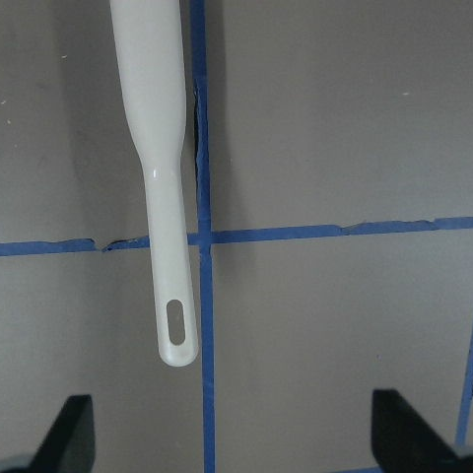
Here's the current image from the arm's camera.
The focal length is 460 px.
Tell me the sideways distance I'd have to cover to line up with the brush handle at (148, 34). (Unit: inches) It comes to 1.6 in to the left.
How far is the brush handle at (148, 34) beyond where the jaws currently end, along the gripper axis in inches? 4.6 in or so.
